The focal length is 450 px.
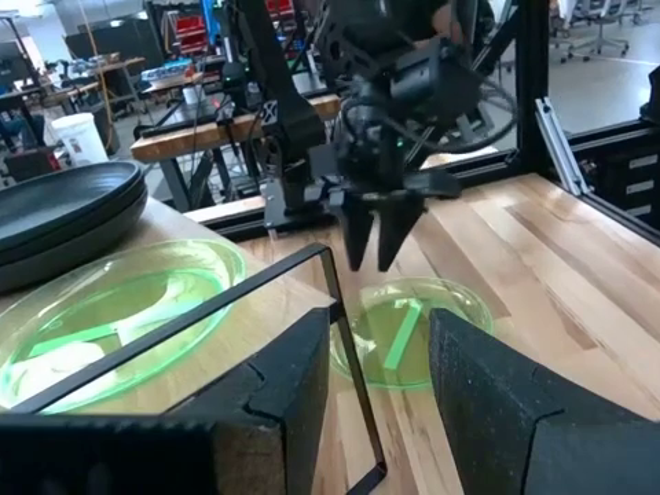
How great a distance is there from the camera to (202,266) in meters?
0.297

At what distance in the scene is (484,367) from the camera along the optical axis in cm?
7.2

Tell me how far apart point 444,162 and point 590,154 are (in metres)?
0.226

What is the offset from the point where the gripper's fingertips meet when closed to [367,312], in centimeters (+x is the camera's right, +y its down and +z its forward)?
(2.7, 4.9, 36.3)

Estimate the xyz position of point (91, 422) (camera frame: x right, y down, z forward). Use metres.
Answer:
(-0.018, 0.014, 0.034)

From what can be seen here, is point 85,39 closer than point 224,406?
No

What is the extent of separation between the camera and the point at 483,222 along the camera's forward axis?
23.15 inches

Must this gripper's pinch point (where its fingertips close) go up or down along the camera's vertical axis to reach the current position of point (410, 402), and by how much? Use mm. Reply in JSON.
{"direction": "down", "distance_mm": 106}

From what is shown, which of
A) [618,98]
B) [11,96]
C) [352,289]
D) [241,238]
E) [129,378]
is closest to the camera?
[129,378]

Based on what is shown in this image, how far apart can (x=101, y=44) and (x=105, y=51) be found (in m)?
0.072

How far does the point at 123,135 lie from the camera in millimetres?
5044

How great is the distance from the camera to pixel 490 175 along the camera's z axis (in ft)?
2.259

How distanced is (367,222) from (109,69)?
17.343 feet

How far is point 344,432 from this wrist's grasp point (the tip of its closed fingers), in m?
0.269

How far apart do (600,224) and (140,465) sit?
1.947 ft

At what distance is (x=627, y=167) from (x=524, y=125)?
190 mm

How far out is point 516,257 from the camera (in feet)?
1.632

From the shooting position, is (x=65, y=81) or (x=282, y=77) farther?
(x=65, y=81)

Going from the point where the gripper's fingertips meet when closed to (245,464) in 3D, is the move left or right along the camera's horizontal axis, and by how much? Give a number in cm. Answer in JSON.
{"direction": "left", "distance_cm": 2.1}

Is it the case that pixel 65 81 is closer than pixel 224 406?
No

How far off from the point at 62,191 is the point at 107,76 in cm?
526.3

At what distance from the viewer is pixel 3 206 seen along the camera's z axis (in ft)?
1.386

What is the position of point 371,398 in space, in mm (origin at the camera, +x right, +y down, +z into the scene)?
(35, 127, 371)

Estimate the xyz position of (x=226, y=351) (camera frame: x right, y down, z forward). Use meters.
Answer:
(-0.052, 0.052, 0.223)

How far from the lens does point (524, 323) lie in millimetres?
404

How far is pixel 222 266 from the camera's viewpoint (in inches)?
11.59

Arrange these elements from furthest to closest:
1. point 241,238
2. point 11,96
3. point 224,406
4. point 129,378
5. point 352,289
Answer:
point 11,96
point 241,238
point 352,289
point 129,378
point 224,406
